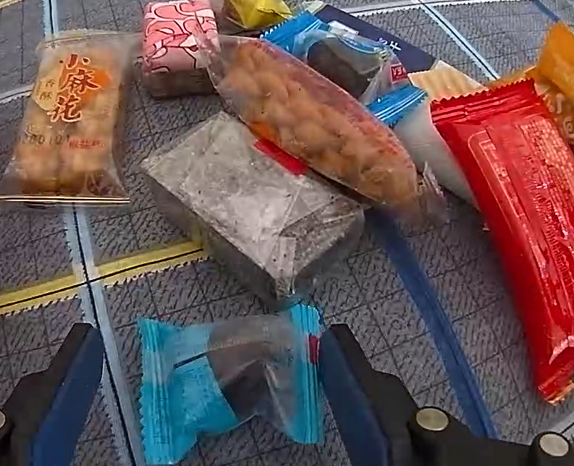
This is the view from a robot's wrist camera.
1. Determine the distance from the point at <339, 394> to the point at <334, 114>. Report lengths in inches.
2.9 inches
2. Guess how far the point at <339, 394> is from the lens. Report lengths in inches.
3.7 inches
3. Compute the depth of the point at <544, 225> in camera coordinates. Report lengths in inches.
5.4 inches
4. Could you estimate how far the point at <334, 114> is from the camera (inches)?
4.8 inches
